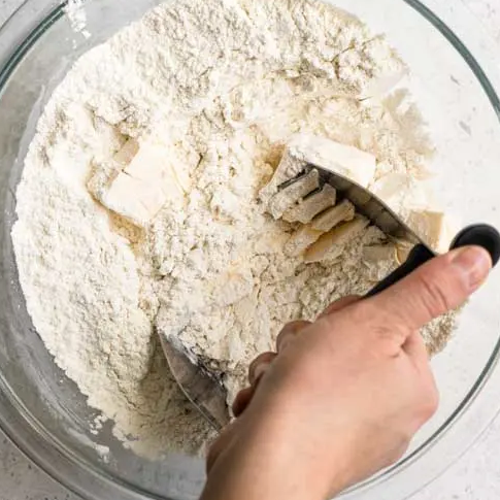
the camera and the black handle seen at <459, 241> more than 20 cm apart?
yes
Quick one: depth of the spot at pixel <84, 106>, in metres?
I'd say 0.559 m.
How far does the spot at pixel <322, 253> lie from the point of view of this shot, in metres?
Somewhere near 0.556 m.
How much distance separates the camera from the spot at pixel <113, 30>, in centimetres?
About 57.3 cm from the camera.
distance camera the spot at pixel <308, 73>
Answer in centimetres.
The camera is 55.7 cm from the spot at pixel <308, 73>.
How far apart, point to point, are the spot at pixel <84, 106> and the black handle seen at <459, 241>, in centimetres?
Just about 17.6 cm.
